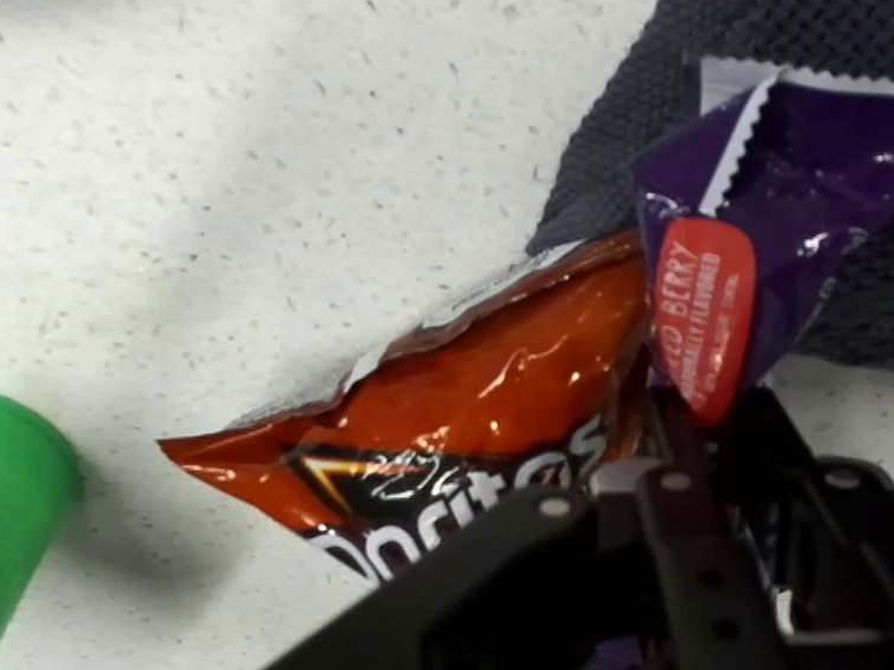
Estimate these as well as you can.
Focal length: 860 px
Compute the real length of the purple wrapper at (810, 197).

5.2 cm.

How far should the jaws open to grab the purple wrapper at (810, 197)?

3.5 cm.

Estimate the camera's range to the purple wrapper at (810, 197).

13.8 cm.

